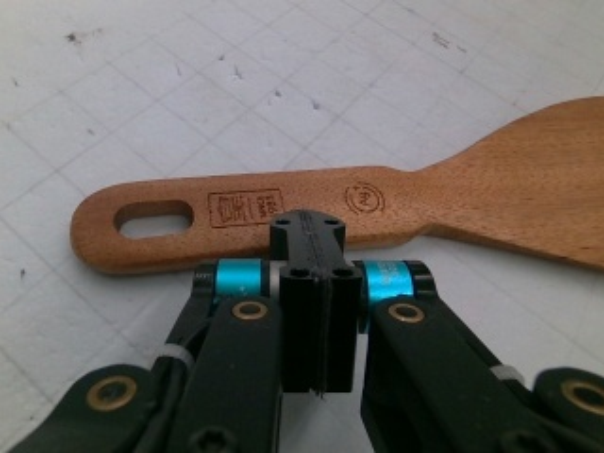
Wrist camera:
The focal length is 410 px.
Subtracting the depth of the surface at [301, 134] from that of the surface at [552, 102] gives 4 centimeters.
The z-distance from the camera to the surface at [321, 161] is 13 centimeters.
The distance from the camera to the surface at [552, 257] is 13 centimeters.
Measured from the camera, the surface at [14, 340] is 9 centimeters away.
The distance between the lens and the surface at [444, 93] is 16 centimeters.
